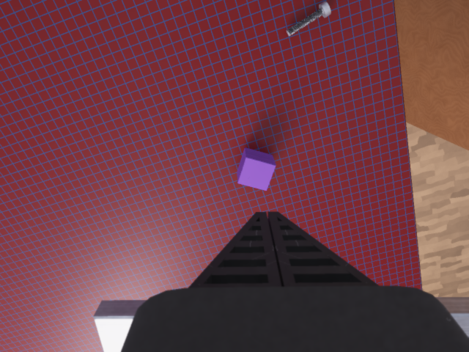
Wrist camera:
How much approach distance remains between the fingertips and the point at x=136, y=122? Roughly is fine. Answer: 18cm.
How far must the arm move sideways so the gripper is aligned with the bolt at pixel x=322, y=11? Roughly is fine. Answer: Right: 6cm.
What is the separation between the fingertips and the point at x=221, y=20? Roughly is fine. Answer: 20cm.
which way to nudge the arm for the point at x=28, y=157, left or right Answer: Left.
